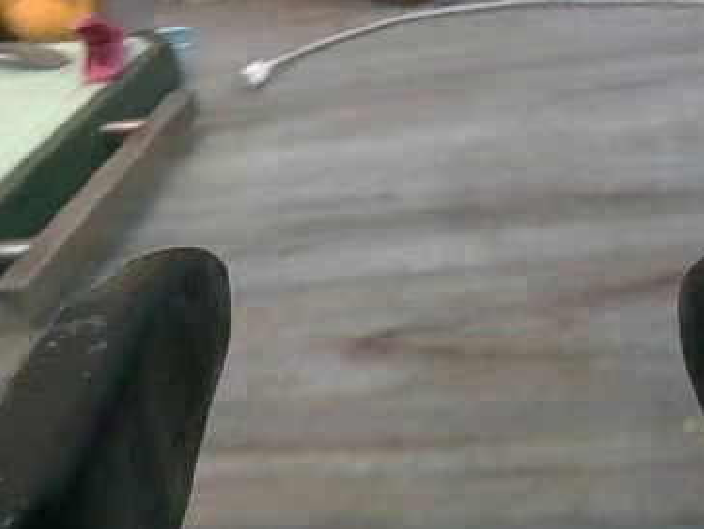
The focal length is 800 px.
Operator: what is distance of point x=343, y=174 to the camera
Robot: 28.3 centimeters
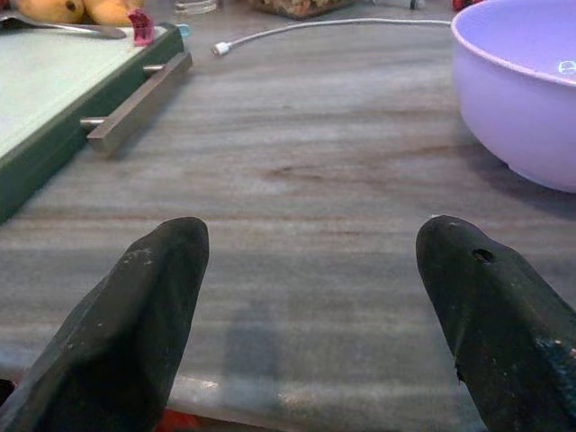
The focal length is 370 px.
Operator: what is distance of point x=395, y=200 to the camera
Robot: 17.0 centimeters
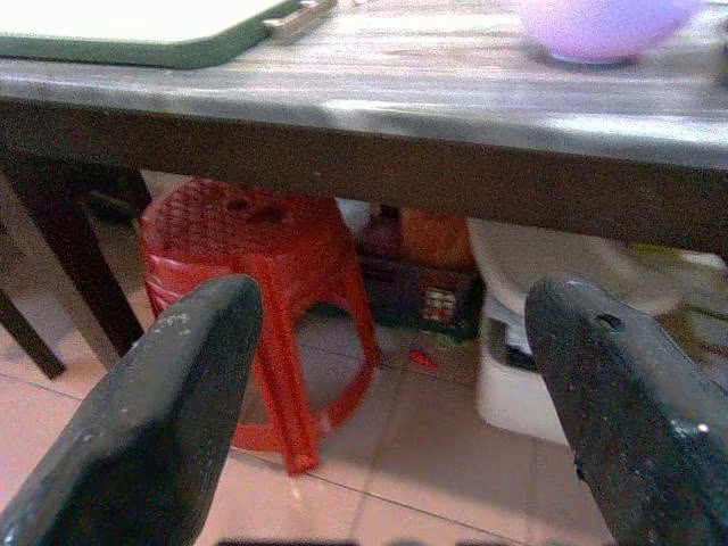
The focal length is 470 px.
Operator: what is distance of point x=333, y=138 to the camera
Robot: 30.4 centimeters
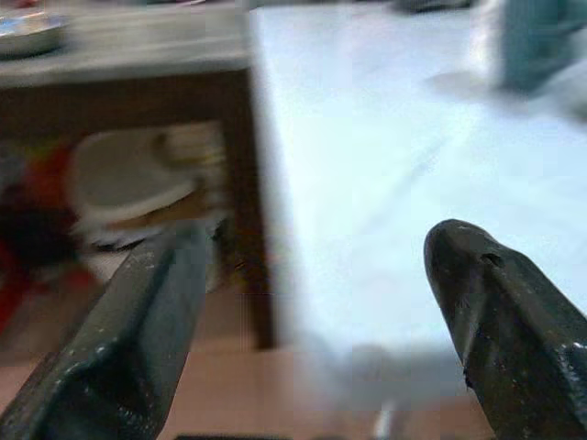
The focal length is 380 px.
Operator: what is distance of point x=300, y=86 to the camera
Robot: 33.9 centimeters
